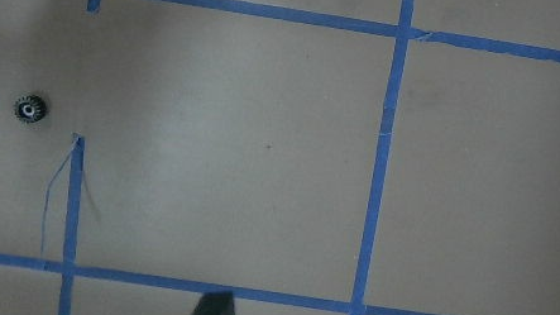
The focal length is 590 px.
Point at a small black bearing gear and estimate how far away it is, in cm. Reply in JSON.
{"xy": [30, 108], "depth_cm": 47.2}
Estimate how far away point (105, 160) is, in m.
0.483
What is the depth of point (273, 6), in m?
0.467
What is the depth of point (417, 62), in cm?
47.6
